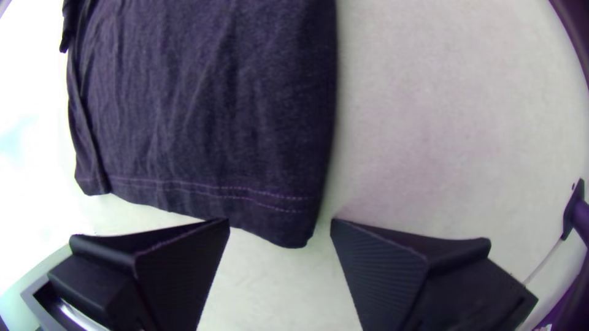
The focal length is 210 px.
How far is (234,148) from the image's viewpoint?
109mm

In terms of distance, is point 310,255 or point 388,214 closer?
point 388,214

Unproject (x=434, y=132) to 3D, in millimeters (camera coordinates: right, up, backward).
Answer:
(70, 17, -77)

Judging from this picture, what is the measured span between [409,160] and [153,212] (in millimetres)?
205

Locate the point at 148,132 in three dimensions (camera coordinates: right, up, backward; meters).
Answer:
(-0.098, 0.028, -0.135)

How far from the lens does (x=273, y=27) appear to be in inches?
3.05

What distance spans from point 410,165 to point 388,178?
0.013 meters

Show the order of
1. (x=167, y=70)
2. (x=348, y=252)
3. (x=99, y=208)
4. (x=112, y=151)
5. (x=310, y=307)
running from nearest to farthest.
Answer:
1. (x=348, y=252)
2. (x=167, y=70)
3. (x=310, y=307)
4. (x=112, y=151)
5. (x=99, y=208)

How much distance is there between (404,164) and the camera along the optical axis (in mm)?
87

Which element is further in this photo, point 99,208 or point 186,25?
point 99,208

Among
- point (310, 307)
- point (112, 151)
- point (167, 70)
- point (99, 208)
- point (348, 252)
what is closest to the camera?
point (348, 252)

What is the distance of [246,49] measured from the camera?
8.9 centimetres

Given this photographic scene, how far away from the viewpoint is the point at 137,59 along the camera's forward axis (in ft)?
0.395

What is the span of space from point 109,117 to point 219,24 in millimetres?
153

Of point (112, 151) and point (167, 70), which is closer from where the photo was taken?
point (167, 70)

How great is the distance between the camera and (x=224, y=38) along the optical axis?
0.090 m

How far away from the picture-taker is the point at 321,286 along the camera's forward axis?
13.1 cm

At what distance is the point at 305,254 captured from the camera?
12.4 centimetres

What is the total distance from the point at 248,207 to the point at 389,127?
0.084 metres

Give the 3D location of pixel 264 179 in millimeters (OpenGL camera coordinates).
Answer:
(-7, -5, -106)

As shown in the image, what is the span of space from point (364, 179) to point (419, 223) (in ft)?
0.136

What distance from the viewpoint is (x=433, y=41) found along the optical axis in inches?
2.46

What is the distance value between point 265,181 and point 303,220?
0.090ft
